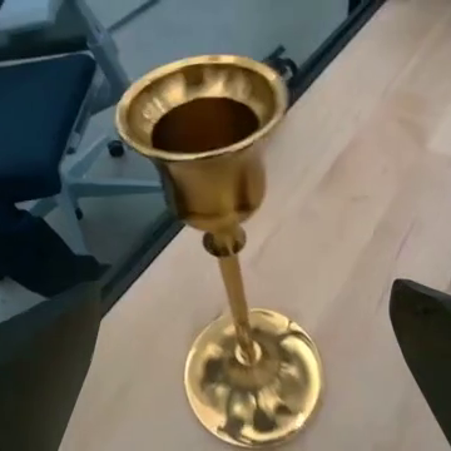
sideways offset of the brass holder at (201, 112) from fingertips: Left 1.2 centimeters
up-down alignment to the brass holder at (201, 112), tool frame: Up 4.8 centimeters
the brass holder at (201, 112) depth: 9.0 centimeters
